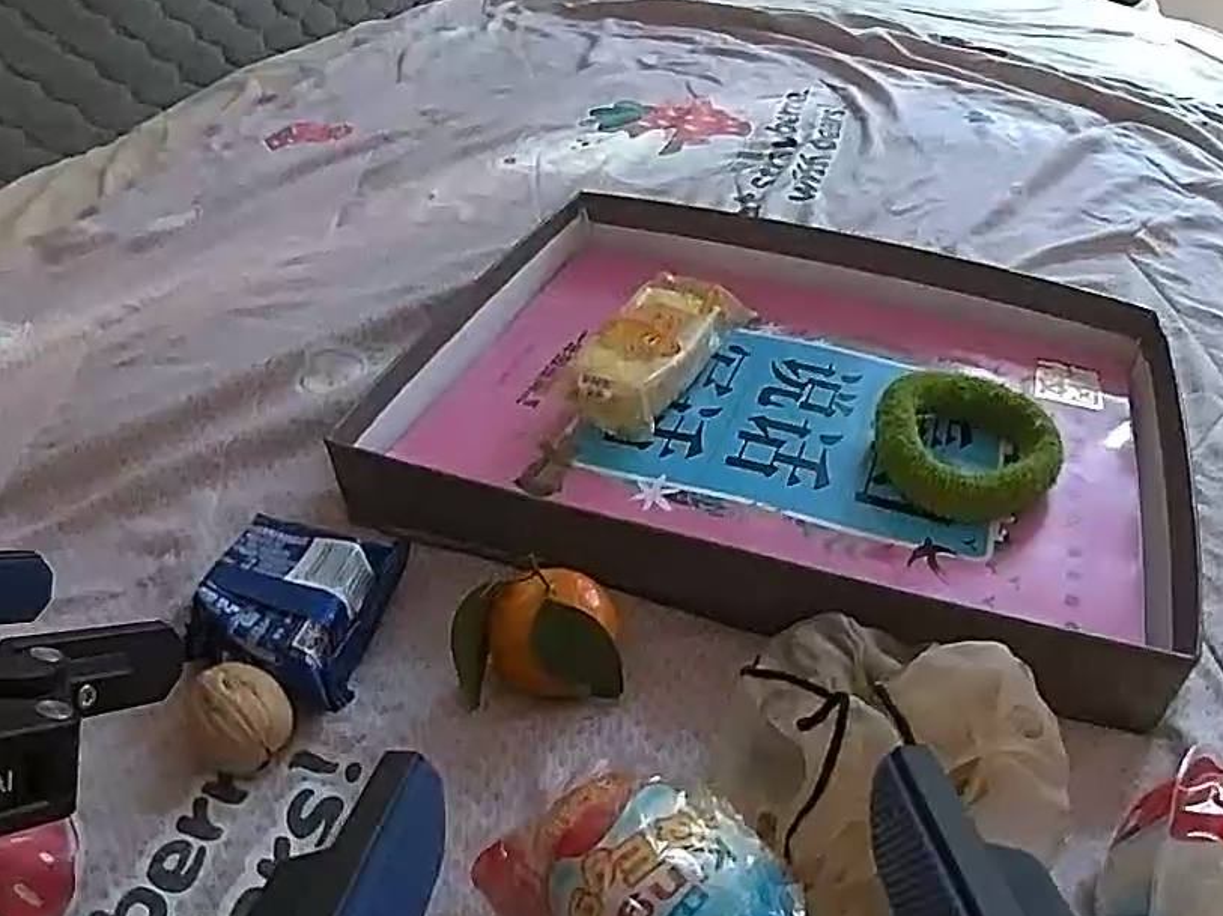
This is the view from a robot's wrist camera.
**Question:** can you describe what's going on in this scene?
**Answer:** a gripper is reaching over a surface covered with a wrinkled, pale printed cloth. there's a shallow box with a pink and blue inside holding a wrapped yellow snack and a fuzzy ring. around it are an orange fruit with leaves, a walnut, a blue packet, a drawstring pouch and a few other things.

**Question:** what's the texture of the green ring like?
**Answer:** fuzzy, like grass or moss

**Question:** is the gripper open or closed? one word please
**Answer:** open

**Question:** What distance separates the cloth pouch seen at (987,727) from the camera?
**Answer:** That's 20.1 centimetres.

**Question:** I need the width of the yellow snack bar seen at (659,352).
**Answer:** Close to 4.3 centimetres.

